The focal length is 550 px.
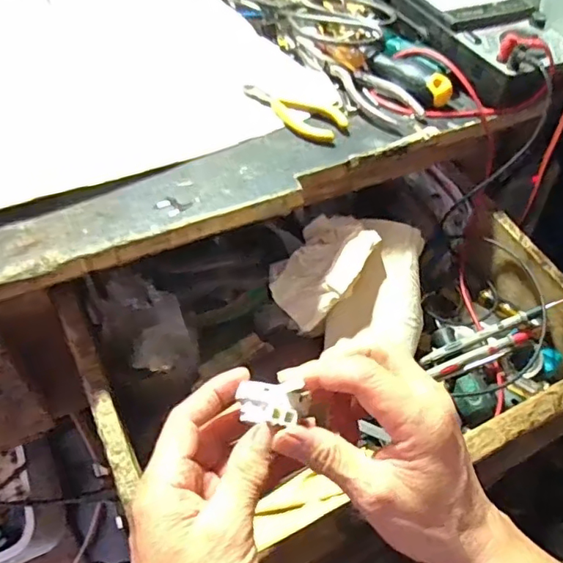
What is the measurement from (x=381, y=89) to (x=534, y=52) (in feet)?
0.427

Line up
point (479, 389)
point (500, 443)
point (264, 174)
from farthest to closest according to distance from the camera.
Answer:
1. point (479, 389)
2. point (264, 174)
3. point (500, 443)

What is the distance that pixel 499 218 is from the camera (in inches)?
20.00

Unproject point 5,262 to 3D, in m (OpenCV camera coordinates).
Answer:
(-0.169, -0.012, 0.355)

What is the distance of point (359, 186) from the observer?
51.0 cm

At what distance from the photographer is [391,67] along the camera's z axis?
48.3cm

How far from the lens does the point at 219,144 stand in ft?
1.453

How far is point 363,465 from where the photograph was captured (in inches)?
11.48

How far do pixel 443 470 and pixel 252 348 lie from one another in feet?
0.799

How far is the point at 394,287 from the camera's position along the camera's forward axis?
1.550ft

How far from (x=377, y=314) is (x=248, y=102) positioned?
0.686 ft

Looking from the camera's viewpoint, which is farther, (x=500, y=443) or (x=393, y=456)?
(x=500, y=443)

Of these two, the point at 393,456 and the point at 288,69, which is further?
the point at 288,69

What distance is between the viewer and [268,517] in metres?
0.416

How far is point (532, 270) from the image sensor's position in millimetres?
484

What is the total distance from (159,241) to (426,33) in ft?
1.054

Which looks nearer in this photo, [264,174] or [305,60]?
[264,174]

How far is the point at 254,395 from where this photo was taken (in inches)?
12.40

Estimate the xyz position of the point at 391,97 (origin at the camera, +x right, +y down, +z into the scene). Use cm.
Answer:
(9.8, -16.2, 48.2)

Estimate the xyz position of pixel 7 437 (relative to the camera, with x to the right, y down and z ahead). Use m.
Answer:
(-0.226, 0.130, 0.476)

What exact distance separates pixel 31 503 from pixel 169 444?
54.4cm

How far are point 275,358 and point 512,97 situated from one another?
306 millimetres

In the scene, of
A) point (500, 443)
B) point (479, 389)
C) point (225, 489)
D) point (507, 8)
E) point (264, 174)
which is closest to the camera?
point (225, 489)
